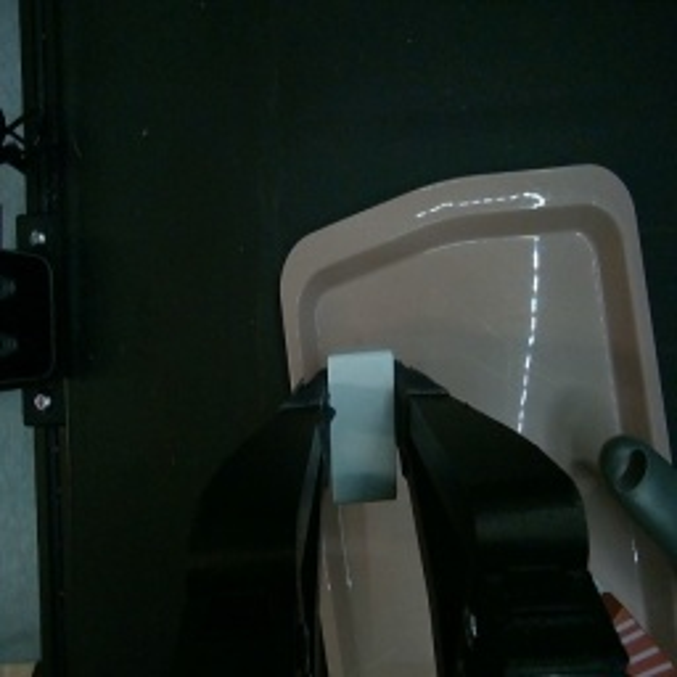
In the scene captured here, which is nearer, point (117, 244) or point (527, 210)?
point (527, 210)

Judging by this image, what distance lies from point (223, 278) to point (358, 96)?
95 millimetres

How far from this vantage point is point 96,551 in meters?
0.22

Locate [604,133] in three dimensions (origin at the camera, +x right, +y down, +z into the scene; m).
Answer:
(0.121, -0.070, 0.189)

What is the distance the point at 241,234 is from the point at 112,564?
0.15 metres

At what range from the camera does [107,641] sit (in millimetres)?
215

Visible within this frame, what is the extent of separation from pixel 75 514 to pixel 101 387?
53mm

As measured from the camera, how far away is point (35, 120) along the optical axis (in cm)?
22.7

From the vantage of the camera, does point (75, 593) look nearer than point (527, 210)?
No

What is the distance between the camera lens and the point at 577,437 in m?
0.19

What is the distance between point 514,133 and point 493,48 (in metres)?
0.03

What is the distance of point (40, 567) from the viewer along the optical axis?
0.749 ft

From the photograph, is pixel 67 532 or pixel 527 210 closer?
pixel 527 210

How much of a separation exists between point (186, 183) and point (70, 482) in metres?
0.13

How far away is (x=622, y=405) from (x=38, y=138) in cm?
31.2

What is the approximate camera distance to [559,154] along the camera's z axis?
0.19 metres

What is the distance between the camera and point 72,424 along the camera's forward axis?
0.22 metres

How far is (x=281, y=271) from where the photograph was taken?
0.674 feet

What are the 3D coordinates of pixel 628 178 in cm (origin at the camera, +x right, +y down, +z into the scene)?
(13.2, -5.4, 18.8)

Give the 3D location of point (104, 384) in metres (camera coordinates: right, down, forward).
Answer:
(-0.124, 0.019, 0.216)

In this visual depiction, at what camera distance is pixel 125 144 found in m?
0.22
